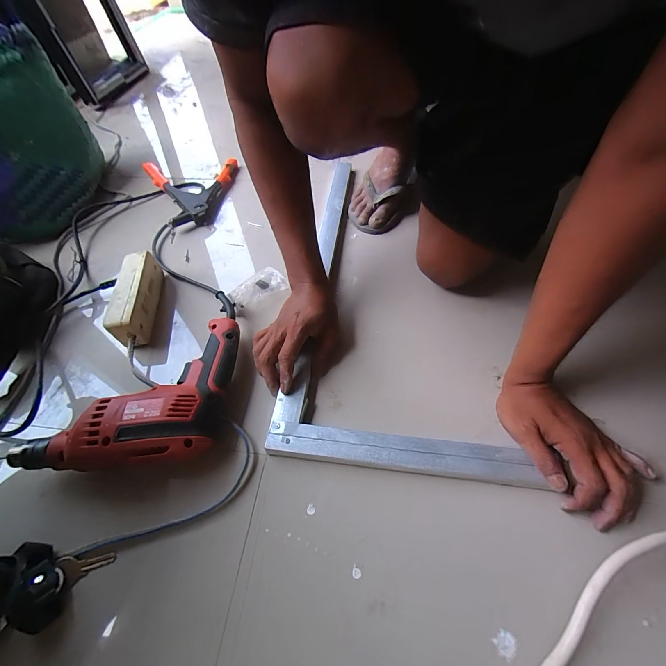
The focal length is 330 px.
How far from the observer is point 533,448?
13.09 inches

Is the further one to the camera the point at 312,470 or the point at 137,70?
the point at 137,70

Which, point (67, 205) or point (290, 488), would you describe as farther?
point (67, 205)

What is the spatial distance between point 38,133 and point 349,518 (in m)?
0.900

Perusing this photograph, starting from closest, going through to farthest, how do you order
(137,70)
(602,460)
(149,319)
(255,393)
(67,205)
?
1. (602,460)
2. (255,393)
3. (149,319)
4. (67,205)
5. (137,70)

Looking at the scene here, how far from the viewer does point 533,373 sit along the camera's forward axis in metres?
0.366

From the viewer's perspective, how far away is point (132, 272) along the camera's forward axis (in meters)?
0.504

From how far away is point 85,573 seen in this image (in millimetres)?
326

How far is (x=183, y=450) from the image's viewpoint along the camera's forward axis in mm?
348

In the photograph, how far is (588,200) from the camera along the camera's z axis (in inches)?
11.13

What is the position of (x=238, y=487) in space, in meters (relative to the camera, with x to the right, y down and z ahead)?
(-0.105, 0.171, 0.362)

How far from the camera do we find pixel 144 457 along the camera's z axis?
343 mm

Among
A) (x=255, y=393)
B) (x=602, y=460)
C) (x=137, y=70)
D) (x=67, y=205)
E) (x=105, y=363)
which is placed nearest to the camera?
(x=602, y=460)

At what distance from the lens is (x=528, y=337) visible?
1.202 feet

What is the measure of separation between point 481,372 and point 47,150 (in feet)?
2.991

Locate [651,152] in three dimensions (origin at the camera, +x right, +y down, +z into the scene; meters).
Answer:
(0.224, -0.127, 0.230)

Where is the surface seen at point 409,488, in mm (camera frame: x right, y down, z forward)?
(86, 174, 365)

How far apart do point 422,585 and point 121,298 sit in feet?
1.700

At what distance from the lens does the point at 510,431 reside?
356mm

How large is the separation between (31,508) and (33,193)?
1.839 ft

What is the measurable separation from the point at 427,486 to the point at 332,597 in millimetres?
144

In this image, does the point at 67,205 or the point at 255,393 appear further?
the point at 67,205

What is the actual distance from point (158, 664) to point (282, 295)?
1.456 feet
